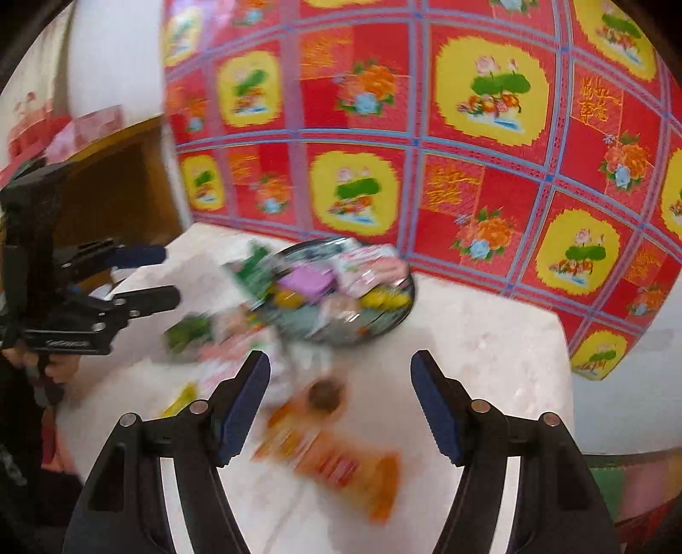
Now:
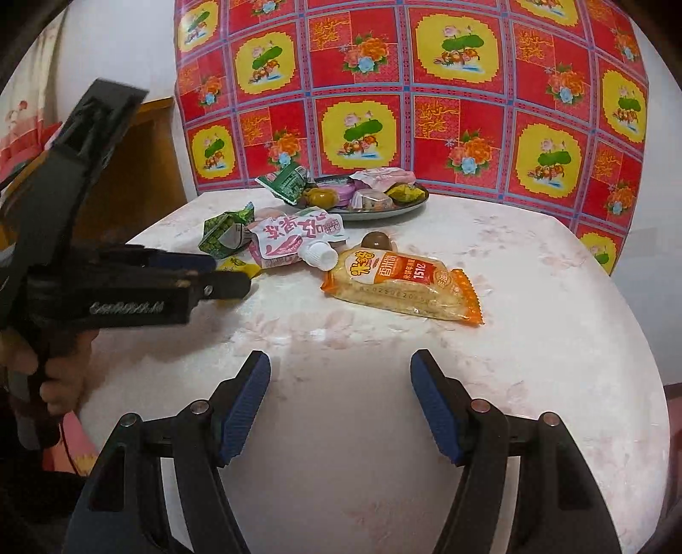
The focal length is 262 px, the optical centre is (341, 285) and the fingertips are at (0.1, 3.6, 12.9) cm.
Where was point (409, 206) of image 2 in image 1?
[388, 319]
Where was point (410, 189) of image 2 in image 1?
[392, 297]
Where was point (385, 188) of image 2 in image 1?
[362, 291]
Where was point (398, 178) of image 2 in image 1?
[381, 277]
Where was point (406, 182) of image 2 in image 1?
[391, 282]
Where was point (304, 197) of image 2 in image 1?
[270, 294]
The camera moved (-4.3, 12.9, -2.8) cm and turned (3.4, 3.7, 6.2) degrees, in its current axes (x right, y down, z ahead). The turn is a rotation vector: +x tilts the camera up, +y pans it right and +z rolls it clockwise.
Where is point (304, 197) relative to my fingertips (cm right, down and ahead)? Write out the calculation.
In image 1: (270, 294)
Lens distortion: small
Without the rotation = (270, 294) rotated by (-3.4, -3.7, -6.2) degrees = (253, 319)
Parallax in y = 319 − 197 = 122 px
Pixels from centre = 319 − 285 = 34 px
Depth = (focal length × move down − pixels from centre × move ahead) / parallax = (262 × 12.9 − 34 × (-2.8)) / 122 = (3379.8 − (-95.2)) / 122 = 3475 / 122 = 28.5 cm
Right of the camera ≈ -4.2 cm
Down from the camera ≈ -10.1 cm
Offset = (right, down, depth) − fingertips = (-4.2, -10.1, 28.5) − (0.1, 3.6, 12.9) = (-4.3, -13.7, 15.6) cm
Between the fingers? no
